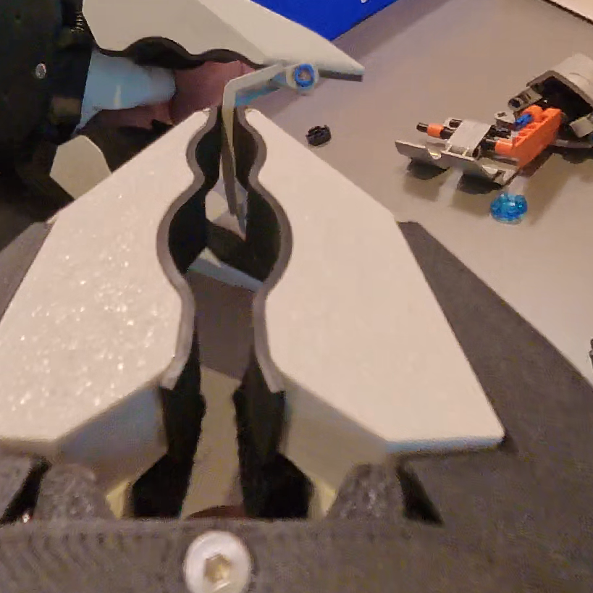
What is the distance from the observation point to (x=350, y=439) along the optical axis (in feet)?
0.236

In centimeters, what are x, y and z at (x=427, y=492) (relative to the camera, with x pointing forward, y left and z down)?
(6.7, -1.3, 1.9)

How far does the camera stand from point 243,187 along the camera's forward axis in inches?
5.04

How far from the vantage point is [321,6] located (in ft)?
1.420

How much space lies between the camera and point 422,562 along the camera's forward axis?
0.190 feet

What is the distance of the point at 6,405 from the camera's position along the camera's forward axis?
2.65 inches

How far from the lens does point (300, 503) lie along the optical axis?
223mm

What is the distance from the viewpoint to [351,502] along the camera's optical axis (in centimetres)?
6.5

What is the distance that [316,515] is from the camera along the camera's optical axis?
21.8 cm

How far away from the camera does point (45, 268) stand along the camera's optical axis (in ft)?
0.271
